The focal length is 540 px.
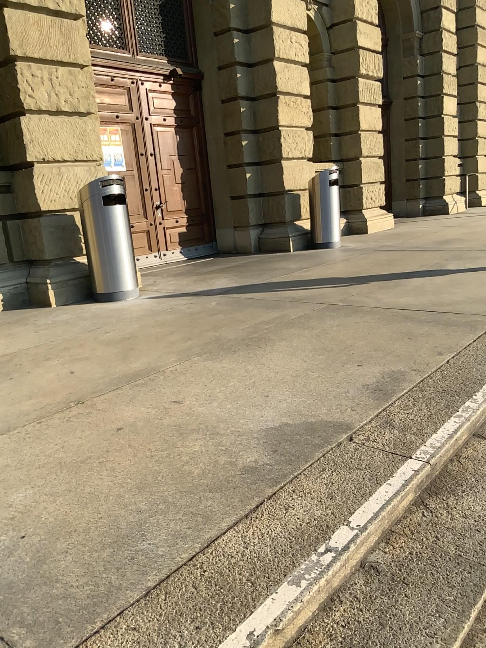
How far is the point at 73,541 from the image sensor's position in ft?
5.37

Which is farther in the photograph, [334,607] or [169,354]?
[169,354]

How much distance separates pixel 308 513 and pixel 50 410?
5.13ft

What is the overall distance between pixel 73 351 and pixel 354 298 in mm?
2279

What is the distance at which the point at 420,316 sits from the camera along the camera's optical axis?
12.5ft

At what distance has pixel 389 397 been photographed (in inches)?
98.7

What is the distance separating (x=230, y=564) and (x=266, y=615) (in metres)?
0.20

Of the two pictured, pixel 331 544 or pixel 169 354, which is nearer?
pixel 331 544

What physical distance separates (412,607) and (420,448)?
2.17 ft

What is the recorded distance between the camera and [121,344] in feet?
12.4

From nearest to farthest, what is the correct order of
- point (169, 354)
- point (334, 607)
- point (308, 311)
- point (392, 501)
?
1. point (334, 607)
2. point (392, 501)
3. point (169, 354)
4. point (308, 311)

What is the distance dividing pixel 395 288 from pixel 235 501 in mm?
3284

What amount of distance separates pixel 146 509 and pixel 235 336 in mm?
2028

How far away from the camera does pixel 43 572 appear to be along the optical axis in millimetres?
1514

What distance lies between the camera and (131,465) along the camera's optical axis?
208 centimetres

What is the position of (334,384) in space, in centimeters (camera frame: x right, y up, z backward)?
(47, -35, -273)

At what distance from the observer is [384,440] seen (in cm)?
210

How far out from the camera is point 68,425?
98.6 inches

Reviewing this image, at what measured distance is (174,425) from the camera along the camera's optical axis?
2424 millimetres

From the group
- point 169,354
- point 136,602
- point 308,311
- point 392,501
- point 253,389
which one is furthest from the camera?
point 308,311

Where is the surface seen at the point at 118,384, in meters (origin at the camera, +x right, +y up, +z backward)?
(-0.68, -0.38, -2.99)

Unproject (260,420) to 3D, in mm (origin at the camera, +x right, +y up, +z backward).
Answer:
(84, -462, -2406)

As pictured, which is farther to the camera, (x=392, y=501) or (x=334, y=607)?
(x=392, y=501)
